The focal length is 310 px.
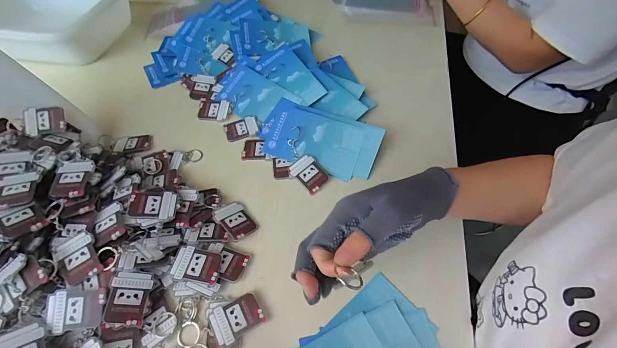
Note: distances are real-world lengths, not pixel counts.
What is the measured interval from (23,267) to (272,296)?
25.8 cm

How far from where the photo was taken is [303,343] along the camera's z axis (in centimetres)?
31.5

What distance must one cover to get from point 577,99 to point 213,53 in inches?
30.41

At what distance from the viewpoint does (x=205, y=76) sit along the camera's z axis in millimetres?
570

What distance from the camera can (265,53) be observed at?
58.1 centimetres

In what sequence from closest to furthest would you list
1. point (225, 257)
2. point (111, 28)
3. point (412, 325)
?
point (412, 325) < point (225, 257) < point (111, 28)

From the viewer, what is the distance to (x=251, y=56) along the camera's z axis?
0.578m

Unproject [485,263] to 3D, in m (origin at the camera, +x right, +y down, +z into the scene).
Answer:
(0.299, 0.151, 0.527)

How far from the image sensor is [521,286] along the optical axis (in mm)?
249

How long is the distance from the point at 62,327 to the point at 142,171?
208 mm

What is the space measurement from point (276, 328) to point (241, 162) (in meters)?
0.235

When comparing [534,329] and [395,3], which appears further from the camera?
[395,3]

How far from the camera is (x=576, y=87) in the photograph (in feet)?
2.107

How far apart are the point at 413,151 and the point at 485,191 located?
0.531 feet

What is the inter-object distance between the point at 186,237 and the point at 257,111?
0.234 metres

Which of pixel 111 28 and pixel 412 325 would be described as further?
pixel 111 28

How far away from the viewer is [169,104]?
55.4cm

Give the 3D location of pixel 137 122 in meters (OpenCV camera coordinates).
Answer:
(-0.296, -0.090, 0.539)

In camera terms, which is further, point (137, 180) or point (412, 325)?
point (137, 180)

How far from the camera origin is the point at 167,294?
34.8 cm

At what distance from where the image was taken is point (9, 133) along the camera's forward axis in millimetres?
443

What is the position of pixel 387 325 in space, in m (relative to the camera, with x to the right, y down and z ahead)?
(0.081, 0.155, 0.319)

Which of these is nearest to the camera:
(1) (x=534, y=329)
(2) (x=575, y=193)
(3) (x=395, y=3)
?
(1) (x=534, y=329)
